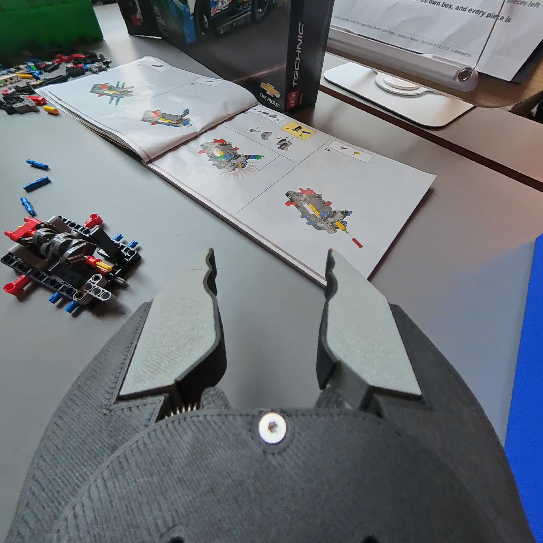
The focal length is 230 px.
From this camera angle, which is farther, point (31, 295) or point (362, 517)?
point (31, 295)

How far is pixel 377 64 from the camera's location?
28.9 centimetres

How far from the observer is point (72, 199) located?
230mm

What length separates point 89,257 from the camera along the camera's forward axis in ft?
0.562

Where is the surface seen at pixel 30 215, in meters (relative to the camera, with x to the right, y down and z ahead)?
(-0.228, -0.053, 0.215)

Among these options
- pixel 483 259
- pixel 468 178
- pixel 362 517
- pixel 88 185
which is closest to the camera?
pixel 362 517

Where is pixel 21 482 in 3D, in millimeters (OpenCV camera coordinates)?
(-136, 114, 123)

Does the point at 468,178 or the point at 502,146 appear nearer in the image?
the point at 468,178

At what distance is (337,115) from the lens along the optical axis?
0.334 metres

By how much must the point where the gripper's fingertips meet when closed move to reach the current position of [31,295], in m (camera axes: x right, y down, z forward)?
(-0.187, 0.033, 0.025)

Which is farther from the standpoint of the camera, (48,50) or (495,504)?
(48,50)

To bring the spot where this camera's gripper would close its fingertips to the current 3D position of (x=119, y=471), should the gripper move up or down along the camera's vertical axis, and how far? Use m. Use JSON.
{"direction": "down", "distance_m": 0.052}

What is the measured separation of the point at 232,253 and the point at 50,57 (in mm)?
522

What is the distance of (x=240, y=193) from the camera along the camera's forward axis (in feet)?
0.781

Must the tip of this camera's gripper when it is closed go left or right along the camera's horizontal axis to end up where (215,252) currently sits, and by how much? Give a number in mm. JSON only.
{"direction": "left", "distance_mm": 50}

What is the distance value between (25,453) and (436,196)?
1.282 feet

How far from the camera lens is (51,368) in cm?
15.2

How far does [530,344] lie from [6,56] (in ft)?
2.584

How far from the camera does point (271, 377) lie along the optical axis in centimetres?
15.4

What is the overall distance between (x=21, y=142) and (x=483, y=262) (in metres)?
0.521

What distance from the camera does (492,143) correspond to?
0.311 m

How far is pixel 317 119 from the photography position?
1.072 ft

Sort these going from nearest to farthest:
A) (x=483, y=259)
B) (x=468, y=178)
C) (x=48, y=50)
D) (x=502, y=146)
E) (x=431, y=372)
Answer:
1. (x=431, y=372)
2. (x=483, y=259)
3. (x=468, y=178)
4. (x=502, y=146)
5. (x=48, y=50)

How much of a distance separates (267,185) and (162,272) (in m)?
0.138

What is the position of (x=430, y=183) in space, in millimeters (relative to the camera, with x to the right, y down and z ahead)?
(175, -97, 250)

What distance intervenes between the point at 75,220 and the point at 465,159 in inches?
17.76

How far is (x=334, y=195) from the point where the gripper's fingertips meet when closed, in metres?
0.130
